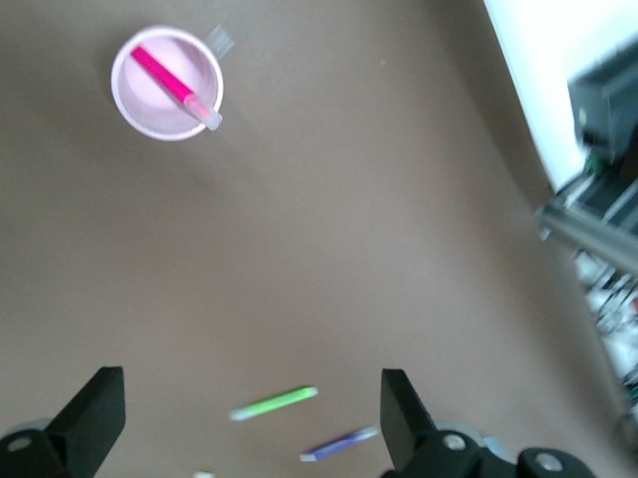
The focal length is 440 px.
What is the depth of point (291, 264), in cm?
59.5
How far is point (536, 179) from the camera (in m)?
0.64
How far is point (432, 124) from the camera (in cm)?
55.5
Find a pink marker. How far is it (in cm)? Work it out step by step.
Location: (154, 68)
Opposite edges: (132, 50), (218, 125)
Span in the image = sqrt((218 - 132)^2 + (125 - 50)^2) = 114 px
True span: about 10.5 cm
Distance = focal length * true span / span in the image = 440 * 10.5 / 114 = 40.5 cm
